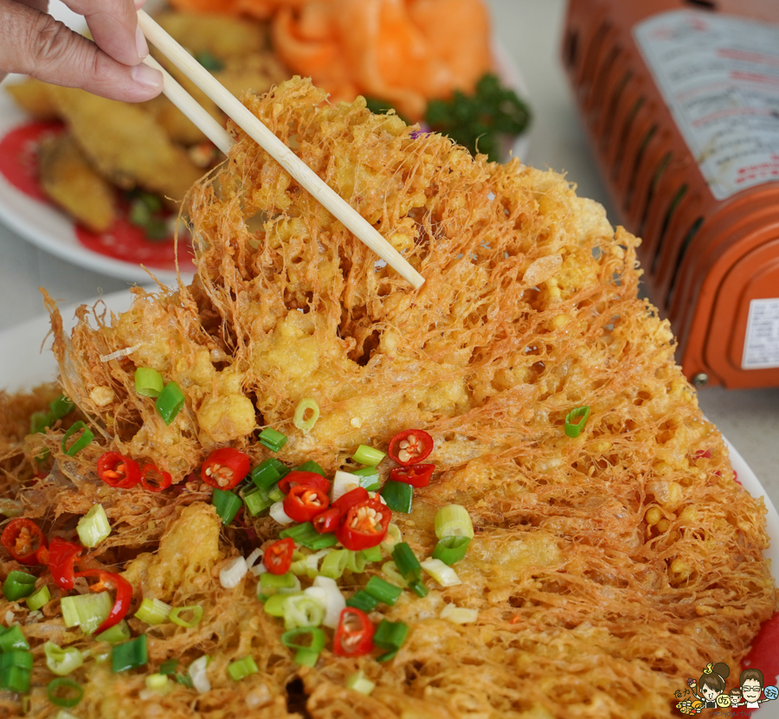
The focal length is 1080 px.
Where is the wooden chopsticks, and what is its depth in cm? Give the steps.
Location: (262, 140)
Edges: (138, 23), (421, 283)
Apparent size = √((421 − 138)² + (283 − 23)²) = 384 px
Physical size ≈ 11.6 cm
Depth = focal length × physical size / apparent size = 1080 × 11.6 / 384 = 32.6 cm
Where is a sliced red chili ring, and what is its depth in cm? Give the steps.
Location: (119, 599)
Edges: (101, 569), (119, 621)
Apparent size = √((119 − 101)² + (621 − 569)²) = 55 px
Physical size ≈ 1.7 cm
Depth = focal length × physical size / apparent size = 1080 × 1.7 / 55 = 33.4 cm
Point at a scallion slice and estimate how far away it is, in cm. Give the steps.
Location: (86, 610)
Edges: (62, 615), (112, 605)
Apparent size = √((112 − 62)² + (615 − 605)²) = 51 px
Physical size ≈ 1.5 cm
Depth = focal length × physical size / apparent size = 1080 × 1.5 / 51 = 31.8 cm
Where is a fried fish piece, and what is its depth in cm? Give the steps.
Location: (125, 144)
Edges: (48, 88), (188, 187)
Apparent size = √((188 − 48)² + (187 − 88)²) = 171 px
Physical size ≈ 9.2 cm
Depth = focal length × physical size / apparent size = 1080 × 9.2 / 171 = 58.1 cm
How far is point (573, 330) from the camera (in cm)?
36.3
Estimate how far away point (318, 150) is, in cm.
34.1
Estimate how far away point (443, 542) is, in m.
0.34
